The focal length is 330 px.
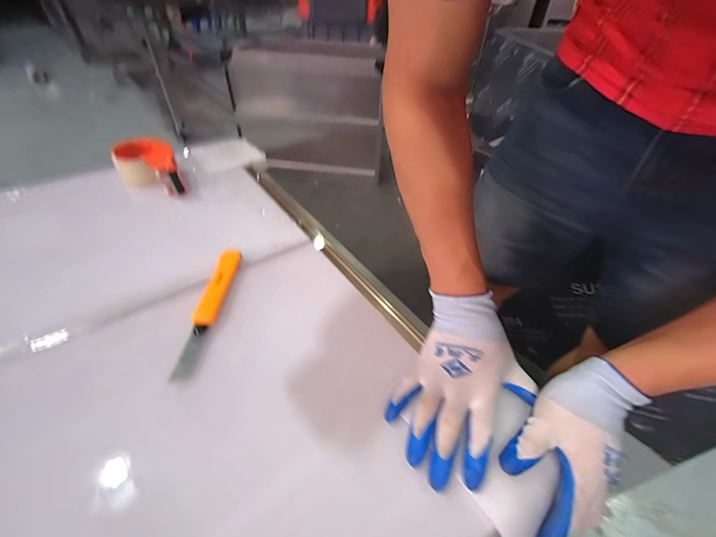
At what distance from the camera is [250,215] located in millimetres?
660

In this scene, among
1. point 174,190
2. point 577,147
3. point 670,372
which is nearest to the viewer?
point 670,372

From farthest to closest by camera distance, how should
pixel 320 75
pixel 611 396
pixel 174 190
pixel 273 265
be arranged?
pixel 320 75 → pixel 174 190 → pixel 273 265 → pixel 611 396

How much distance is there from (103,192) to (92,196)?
0.066 ft

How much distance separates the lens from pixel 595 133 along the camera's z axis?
1.361 feet

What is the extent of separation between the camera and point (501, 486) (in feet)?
1.03

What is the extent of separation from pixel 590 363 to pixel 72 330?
607 millimetres

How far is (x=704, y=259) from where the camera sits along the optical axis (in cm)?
36.8

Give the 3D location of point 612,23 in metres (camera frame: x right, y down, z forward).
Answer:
(0.274, -0.264, 0.357)

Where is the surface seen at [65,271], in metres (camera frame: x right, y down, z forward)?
(-0.507, 0.006, 0.575)

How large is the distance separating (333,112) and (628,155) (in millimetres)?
1580

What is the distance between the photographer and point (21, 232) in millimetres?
571

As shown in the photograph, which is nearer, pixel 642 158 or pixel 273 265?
pixel 642 158

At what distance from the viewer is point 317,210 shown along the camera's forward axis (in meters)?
1.67

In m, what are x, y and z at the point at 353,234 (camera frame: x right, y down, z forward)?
(-0.021, -0.157, 1.516)

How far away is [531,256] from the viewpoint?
21.59 inches

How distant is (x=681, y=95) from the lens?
1.100 ft

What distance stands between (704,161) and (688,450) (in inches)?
33.34

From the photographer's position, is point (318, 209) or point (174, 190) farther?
point (318, 209)

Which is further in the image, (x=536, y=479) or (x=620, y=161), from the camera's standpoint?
(x=620, y=161)

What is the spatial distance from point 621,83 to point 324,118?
156.2cm

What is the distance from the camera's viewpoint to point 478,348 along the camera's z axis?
0.37 m

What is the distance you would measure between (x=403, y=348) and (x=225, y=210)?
0.46 metres
